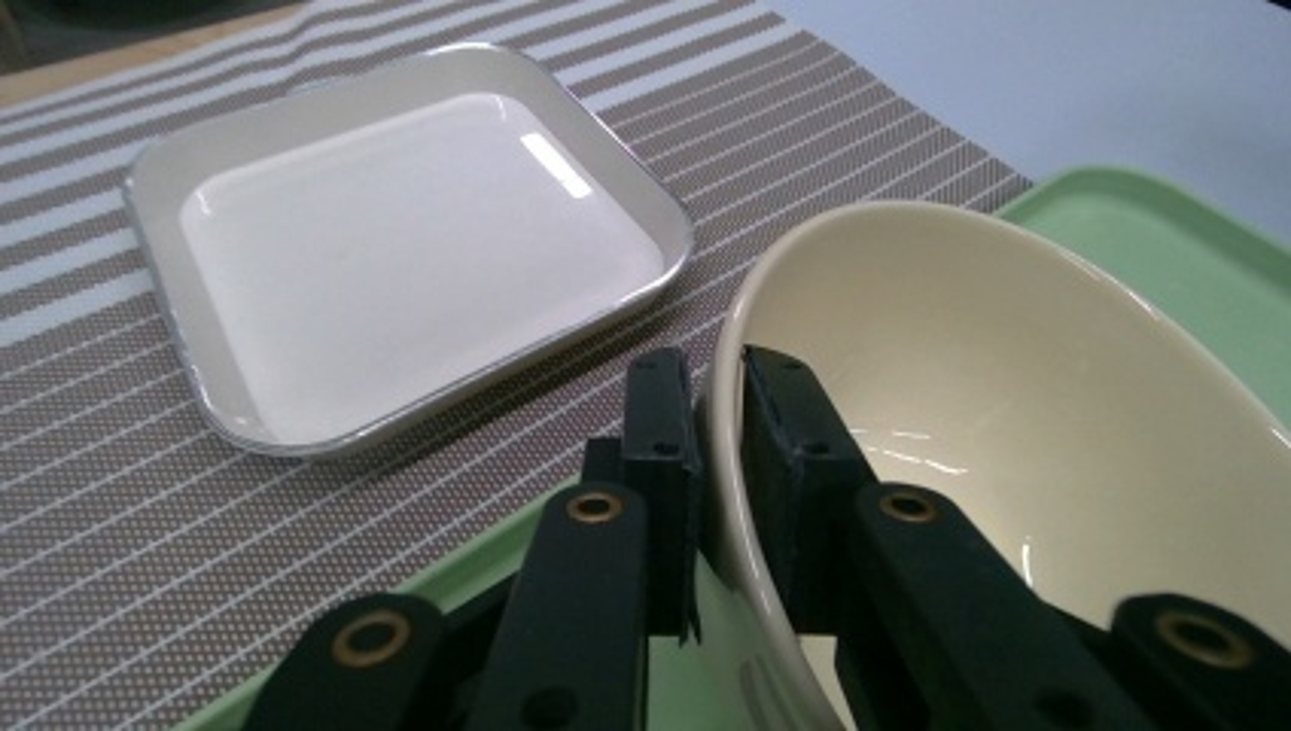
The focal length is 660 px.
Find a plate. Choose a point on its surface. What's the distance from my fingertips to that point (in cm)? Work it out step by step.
Where the fingertips would meet: pixel (702, 409), depth ~ 11.4 cm
Plate: pixel (379, 229), depth ~ 22.9 cm
Ahead = object depth - fingertip depth = 22.9 - 11.4 = 11.5 cm
Right of the fingertips ~ -10.2 cm
Down from the fingertips ~ -5.5 cm
Distance = sqrt(ahead**2 + right**2 + down**2) = sqrt(11.5**2 + (-10.2)**2 + (-5.5)**2) = 16.3 cm
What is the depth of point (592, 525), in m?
0.066
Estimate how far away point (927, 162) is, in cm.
27.1
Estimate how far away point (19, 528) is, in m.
0.165
